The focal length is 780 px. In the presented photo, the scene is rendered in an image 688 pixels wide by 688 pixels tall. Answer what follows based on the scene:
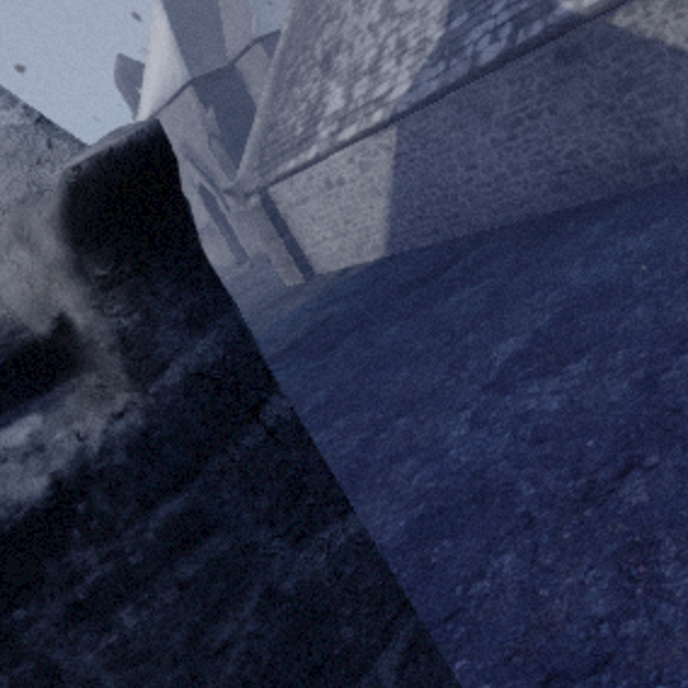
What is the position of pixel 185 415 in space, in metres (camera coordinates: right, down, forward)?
(-0.49, 0.20, 2.67)

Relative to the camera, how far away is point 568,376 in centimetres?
727

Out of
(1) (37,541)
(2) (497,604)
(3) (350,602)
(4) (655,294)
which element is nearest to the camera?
(1) (37,541)

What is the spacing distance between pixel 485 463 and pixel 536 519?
1.15 meters

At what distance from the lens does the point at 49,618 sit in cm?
251

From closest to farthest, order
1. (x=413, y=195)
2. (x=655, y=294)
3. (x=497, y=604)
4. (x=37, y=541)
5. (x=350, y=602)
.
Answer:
1. (x=37, y=541)
2. (x=350, y=602)
3. (x=497, y=604)
4. (x=655, y=294)
5. (x=413, y=195)

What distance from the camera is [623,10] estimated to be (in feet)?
32.2

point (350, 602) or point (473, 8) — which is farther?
point (473, 8)

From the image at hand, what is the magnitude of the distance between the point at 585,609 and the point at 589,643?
25 cm

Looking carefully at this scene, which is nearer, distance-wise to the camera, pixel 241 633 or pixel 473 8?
pixel 241 633

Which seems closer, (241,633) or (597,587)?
(241,633)

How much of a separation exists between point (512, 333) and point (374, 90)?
8629 mm

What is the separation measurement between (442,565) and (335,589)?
10.2ft

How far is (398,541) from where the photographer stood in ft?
21.4

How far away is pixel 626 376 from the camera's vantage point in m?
6.62

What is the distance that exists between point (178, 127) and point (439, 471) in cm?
2797

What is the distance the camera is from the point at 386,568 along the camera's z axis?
120 inches

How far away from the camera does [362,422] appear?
9.33 metres

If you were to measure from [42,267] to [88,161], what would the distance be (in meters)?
0.43

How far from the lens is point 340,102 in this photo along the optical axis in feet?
56.8

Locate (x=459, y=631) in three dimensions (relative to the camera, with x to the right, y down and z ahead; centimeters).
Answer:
(75, 168, 516)

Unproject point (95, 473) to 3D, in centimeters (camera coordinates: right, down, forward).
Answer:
(-71, 35, 254)

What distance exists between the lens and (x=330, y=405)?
10.6 metres
